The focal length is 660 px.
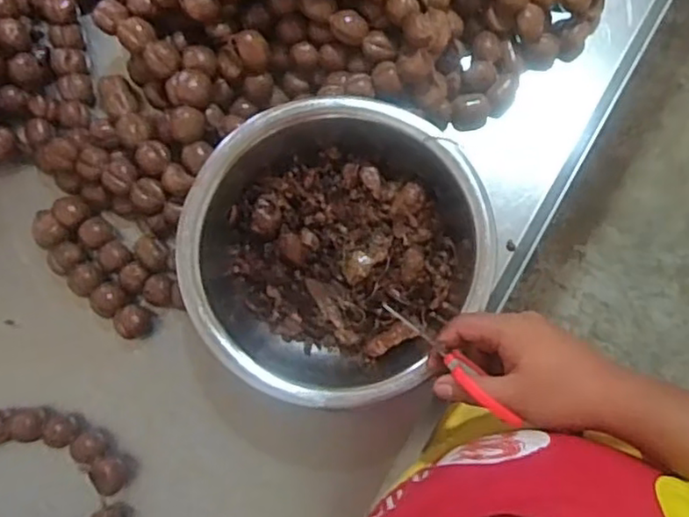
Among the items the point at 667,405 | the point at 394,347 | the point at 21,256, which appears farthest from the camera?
the point at 21,256

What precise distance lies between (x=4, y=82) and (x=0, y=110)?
2.9cm

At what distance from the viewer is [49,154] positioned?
0.695 metres

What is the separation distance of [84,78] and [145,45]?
100 mm

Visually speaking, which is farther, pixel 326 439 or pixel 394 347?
pixel 326 439

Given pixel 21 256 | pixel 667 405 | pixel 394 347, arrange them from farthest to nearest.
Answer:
pixel 21 256
pixel 394 347
pixel 667 405

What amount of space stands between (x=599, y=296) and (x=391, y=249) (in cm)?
93.0

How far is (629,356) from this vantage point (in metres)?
1.410

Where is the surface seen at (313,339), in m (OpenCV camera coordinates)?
(-0.028, 0.083, 0.692)

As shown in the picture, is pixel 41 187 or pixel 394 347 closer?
pixel 394 347

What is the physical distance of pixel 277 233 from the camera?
68.4 cm

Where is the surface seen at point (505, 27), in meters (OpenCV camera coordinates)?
(0.178, -0.253, 0.697)

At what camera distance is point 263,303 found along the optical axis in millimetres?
690

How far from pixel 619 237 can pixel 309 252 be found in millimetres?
1024

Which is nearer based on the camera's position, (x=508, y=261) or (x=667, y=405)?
(x=667, y=405)

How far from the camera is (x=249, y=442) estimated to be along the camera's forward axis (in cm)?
71.6

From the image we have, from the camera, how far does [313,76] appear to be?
71.2 cm

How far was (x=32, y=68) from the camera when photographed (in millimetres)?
730

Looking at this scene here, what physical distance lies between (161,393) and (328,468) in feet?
0.643

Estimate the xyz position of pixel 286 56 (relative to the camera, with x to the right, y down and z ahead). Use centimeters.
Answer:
(-5.8, -21.2, 69.7)

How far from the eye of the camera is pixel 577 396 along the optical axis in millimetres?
499

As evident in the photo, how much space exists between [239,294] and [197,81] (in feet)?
0.716

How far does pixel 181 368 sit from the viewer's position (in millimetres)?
717
